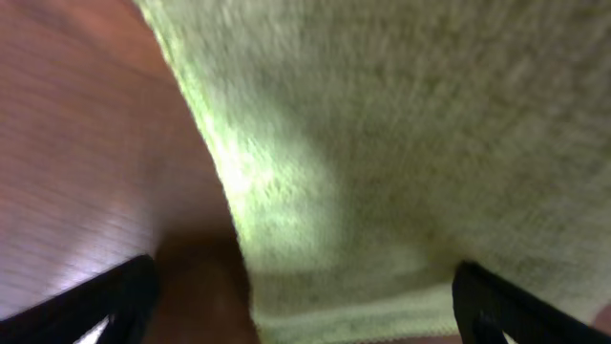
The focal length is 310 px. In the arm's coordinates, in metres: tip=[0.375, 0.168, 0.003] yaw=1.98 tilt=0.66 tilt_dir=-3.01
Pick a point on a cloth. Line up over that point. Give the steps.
Cloth: pixel (402, 116)
Going straight down, the gripper lands at: (296, 280)
Gap right in the image ≈ 0.026 m
Gap up in the image ≈ 0.050 m
Image right, in the arm's axes = (cos(yaw), sin(yaw)) = (cos(1.98), sin(1.98)) = (-0.398, 0.917)
Image up, in the arm's axes = (-sin(yaw), cos(yaw)) = (-0.917, -0.398)
Move = gap right * image right + gap up * image up = 0.026 * (-0.398, 0.917) + 0.050 * (-0.917, -0.398) = (-0.056, 0.004) m
New position = tip + move = (0.375, 0.168) + (-0.056, 0.004) = (0.319, 0.172) m
Distance to move = sqrt((-0.056)^2 + 0.004^2) = 0.056 m
Lined up already (within 0.02 m)? 0.056 >= 0.02, so no
